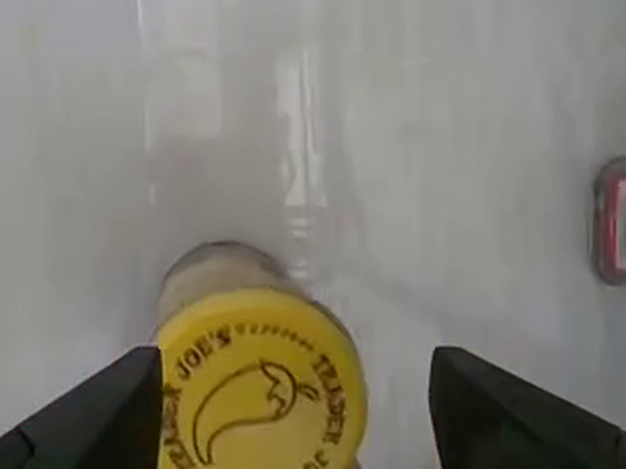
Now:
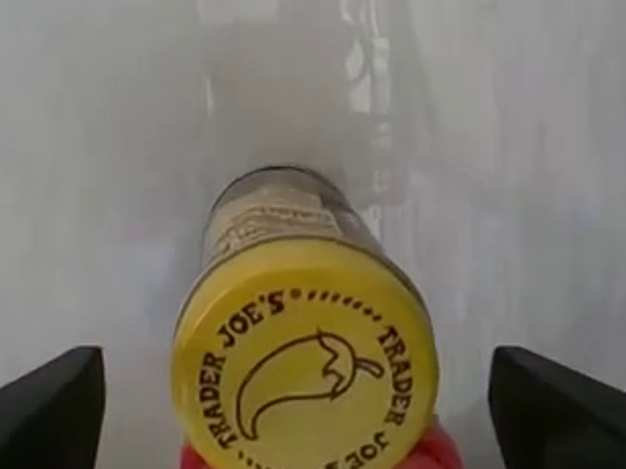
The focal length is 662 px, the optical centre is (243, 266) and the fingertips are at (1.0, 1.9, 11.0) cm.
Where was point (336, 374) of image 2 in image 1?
[278, 399]
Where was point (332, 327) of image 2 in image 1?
[273, 357]
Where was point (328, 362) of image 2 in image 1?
[271, 388]
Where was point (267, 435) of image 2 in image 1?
[220, 459]
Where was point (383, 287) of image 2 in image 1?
[315, 322]
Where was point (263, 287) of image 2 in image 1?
[213, 325]
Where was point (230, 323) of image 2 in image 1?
[185, 358]
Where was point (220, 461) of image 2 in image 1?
out of view
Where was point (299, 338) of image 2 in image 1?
[245, 367]
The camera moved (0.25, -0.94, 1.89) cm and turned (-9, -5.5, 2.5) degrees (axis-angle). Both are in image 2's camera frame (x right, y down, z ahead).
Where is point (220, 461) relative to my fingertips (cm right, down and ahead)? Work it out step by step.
Same point in image 1: out of view, so can't triangulate
Estimated depth ≈ 11.3 cm
Right of the camera = (x - centre x) · depth / focal length = (220 - 243) · 11.3 / 662 = -0.4 cm
Down from the camera = (y - centre y) · depth / focal length = (461 - 266) · 11.3 / 662 = 3.3 cm
From the fingertips = (right, down, depth) - fingertips = (-0.4, 3.3, 11.3) - (1.0, 1.9, 11.0) = (-1.4, 1.4, 0.3) cm
Is that point where the fingertips would close? maybe
